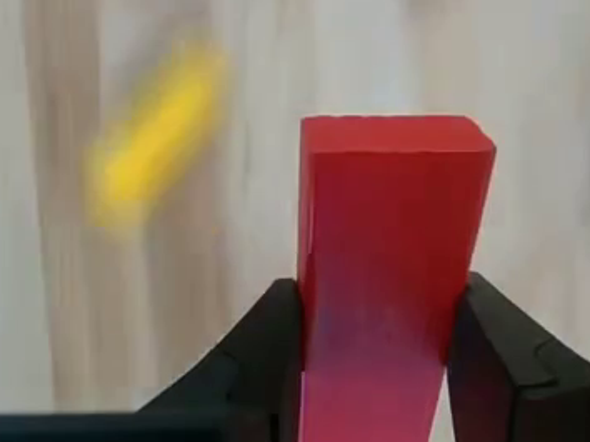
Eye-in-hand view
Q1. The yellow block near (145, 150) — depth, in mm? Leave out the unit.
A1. 231

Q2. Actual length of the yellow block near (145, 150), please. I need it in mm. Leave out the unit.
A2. 96

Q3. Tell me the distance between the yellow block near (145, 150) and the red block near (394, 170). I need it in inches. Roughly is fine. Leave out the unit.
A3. 7

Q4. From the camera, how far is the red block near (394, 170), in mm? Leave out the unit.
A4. 79

